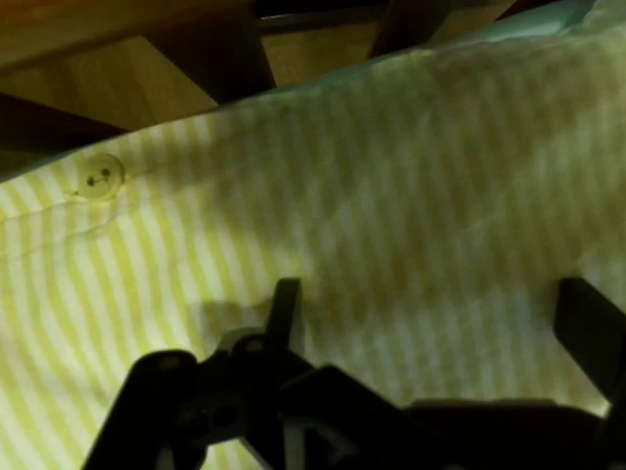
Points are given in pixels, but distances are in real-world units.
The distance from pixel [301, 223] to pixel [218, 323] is 1.7 in.
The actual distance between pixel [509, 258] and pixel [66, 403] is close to 6.1 in.
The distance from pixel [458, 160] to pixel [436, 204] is 0.6 in.
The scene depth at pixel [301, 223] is 6.2 in.
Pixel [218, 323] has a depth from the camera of 6.3 in.
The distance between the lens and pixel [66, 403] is 6.5 in.
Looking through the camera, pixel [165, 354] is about 4.3 in away.
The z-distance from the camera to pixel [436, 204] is 6.2 in.
